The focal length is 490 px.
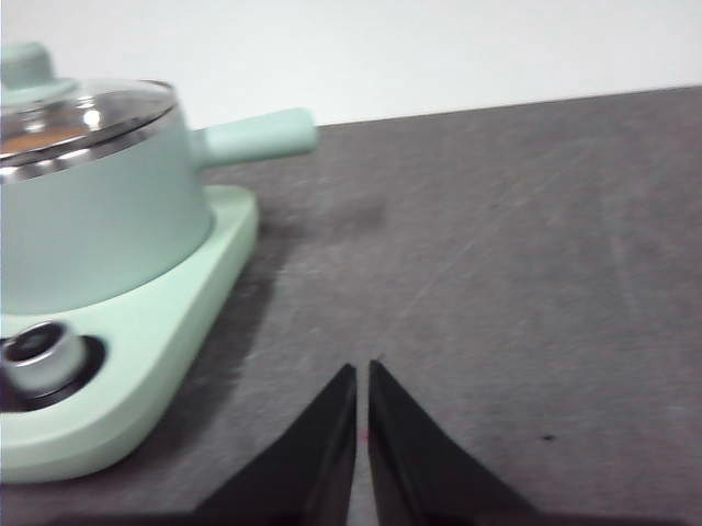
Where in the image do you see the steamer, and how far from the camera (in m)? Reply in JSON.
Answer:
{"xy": [99, 208], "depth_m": 0.269}

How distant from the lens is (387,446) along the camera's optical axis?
9.0 centimetres

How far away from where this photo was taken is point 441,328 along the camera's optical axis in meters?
0.318

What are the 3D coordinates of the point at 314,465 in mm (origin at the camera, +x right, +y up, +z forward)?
(-7, -32, 77)

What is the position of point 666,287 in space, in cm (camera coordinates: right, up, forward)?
(20.0, -1.7, 32.4)

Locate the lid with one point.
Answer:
(83,115)

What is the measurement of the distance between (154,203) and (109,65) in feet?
1.705

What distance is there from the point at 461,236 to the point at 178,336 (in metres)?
0.240

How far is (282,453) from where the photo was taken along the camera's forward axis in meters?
0.081

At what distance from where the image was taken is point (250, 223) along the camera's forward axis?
37.4 centimetres

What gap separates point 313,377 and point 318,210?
0.221 m

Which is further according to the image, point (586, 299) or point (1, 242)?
point (586, 299)

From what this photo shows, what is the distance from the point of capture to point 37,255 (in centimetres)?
26.7

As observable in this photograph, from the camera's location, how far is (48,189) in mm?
253

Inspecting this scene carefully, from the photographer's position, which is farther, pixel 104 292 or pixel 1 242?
pixel 104 292

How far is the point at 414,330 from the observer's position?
31.9cm

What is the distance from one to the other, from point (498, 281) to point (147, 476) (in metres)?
0.248

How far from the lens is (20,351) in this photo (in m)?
0.229

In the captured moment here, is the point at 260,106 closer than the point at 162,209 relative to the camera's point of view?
No
